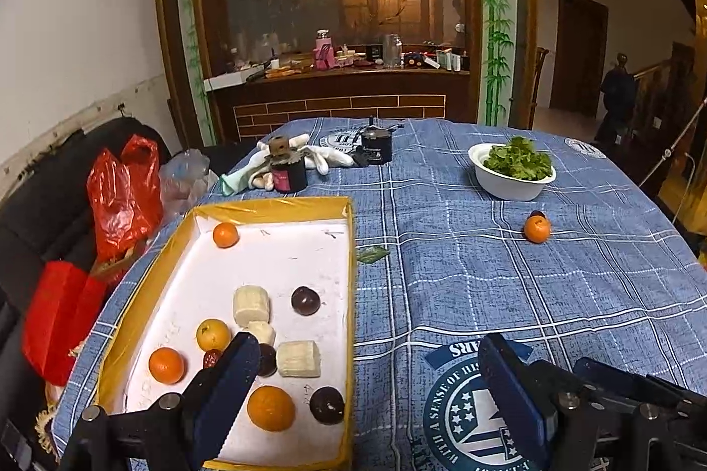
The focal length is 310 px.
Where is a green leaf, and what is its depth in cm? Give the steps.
Position in the image: (371, 254)
Edge pixels: (356, 254), (388, 254)
Apparent size = 388 - 356 = 32 px
Physical size: about 3.8 cm
Distance from the camera = focal length * physical size / apparent size = 310 * 3.8 / 32 = 36.8 cm
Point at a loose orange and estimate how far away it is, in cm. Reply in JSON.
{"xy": [536, 229], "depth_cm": 35.7}
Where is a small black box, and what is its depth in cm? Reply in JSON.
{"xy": [377, 152], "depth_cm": 54.0}
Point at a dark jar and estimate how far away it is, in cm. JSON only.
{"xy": [288, 171], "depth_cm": 45.9}
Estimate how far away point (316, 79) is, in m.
1.14
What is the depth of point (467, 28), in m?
1.03
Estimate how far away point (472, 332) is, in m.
0.27
